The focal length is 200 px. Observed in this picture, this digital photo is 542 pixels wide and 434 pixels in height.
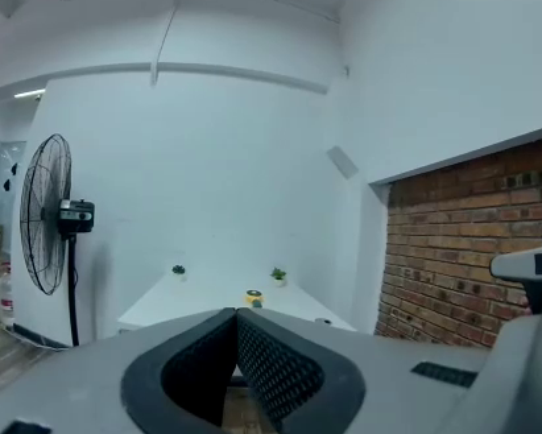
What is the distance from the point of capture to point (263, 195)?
3.799 feet

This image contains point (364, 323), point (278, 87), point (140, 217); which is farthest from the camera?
point (278, 87)

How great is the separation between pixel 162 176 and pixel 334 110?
1152 millimetres

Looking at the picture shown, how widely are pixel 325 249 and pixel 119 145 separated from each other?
1.42m

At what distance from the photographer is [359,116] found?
1.21 metres

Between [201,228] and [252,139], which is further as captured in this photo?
[252,139]

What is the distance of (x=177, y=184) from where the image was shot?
1026 mm

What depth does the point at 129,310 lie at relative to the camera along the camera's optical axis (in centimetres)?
50.4

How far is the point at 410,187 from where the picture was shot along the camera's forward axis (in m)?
1.03

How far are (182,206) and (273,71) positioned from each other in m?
1.06

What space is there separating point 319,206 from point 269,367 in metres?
1.22

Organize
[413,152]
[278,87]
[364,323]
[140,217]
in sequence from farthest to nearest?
[278,87] → [364,323] → [140,217] → [413,152]

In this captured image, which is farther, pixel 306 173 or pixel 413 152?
pixel 306 173

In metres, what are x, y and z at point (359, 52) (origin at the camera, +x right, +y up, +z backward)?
(0.693, 1.175, -1.185)

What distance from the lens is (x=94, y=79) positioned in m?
0.88

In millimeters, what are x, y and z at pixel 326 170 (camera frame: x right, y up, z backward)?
(362, 295, -1283)

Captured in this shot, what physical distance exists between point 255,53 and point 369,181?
112.4 cm

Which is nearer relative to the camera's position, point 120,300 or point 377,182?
point 120,300

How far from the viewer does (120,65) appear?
89.5 cm

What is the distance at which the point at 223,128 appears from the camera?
1115 millimetres

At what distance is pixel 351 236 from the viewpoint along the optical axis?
1.21 meters

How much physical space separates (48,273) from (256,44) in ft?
6.22

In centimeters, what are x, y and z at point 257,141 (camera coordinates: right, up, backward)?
(-7.1, 45.7, -116.8)
